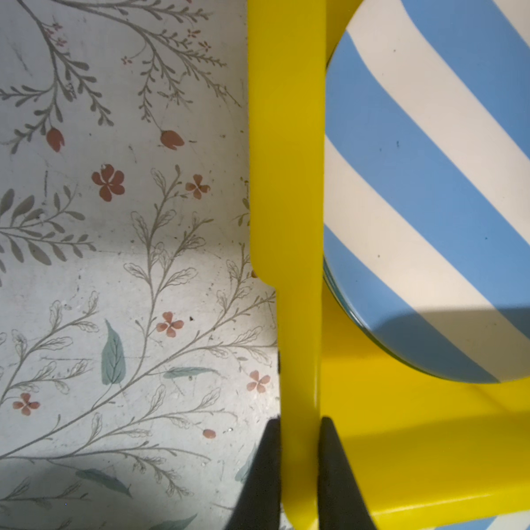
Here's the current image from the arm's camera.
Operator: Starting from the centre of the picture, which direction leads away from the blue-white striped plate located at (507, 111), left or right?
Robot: left
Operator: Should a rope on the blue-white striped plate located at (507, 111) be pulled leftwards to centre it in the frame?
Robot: yes
